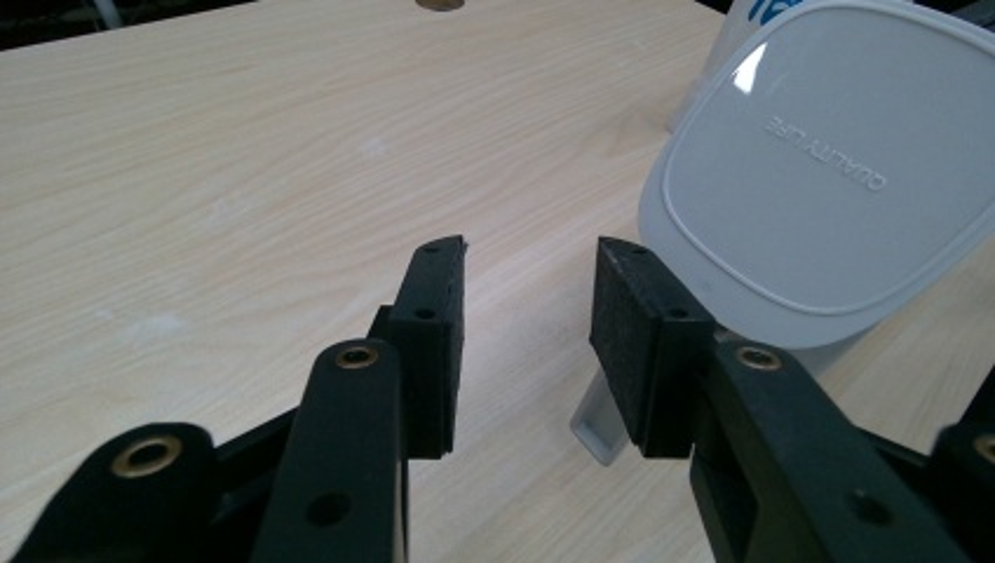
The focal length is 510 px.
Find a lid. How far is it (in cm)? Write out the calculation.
Location: (817, 205)
Edge pixels: (736, 54), (945, 269)
Size in pixels = √((945 − 736)² + (269 − 54)²) = 300 px
True size ≈ 8.9 cm
Distance = focal length × true size ÷ size in pixels = 510 × 8.9 ÷ 300 = 15.1 cm
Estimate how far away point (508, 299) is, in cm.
26.8
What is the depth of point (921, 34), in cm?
14.4
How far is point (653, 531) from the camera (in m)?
0.200
